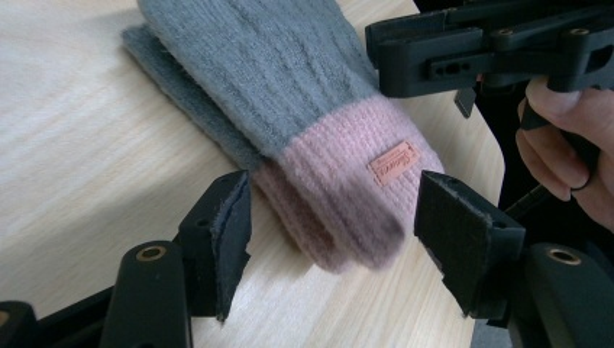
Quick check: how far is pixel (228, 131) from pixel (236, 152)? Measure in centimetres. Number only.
1
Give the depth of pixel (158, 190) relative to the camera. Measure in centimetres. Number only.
10
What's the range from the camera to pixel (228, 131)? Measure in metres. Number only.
0.12
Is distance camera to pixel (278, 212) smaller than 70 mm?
no
